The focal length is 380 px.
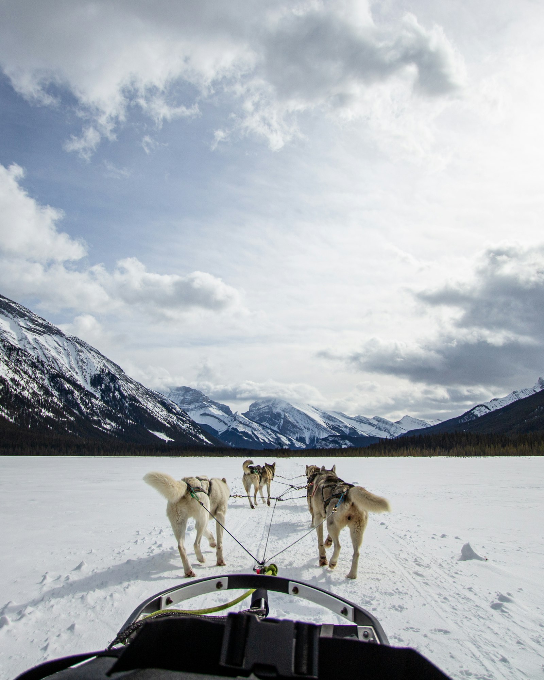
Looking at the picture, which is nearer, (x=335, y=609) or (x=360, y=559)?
(x=335, y=609)

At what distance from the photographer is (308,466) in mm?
13789

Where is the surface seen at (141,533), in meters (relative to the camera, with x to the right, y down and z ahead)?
(-3.10, 4.62, 9.05)

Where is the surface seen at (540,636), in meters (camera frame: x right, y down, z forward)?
(2.88, 3.18, 4.07)

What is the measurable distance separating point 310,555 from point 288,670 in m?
6.98

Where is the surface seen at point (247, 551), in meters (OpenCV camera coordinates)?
(-0.42, 3.67, 6.57)

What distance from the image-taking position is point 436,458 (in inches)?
2312

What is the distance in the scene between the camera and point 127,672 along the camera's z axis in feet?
3.78

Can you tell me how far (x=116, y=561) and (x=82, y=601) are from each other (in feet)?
6.13

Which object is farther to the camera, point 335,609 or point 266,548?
point 266,548

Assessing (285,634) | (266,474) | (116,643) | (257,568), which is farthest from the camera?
(266,474)

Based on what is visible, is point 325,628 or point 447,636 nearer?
point 325,628

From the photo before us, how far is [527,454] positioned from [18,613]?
76.6 meters

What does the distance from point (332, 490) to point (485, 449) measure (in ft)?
268

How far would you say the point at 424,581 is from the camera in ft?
18.8

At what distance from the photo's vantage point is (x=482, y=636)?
13.3 feet

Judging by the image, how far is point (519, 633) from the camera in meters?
4.14

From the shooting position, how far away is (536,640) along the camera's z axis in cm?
400

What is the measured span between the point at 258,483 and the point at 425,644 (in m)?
10.9

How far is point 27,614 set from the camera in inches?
181

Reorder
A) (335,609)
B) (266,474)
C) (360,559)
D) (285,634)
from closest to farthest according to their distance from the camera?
(285,634), (335,609), (360,559), (266,474)

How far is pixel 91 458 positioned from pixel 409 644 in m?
82.0

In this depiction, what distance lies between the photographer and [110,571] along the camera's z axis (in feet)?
20.6
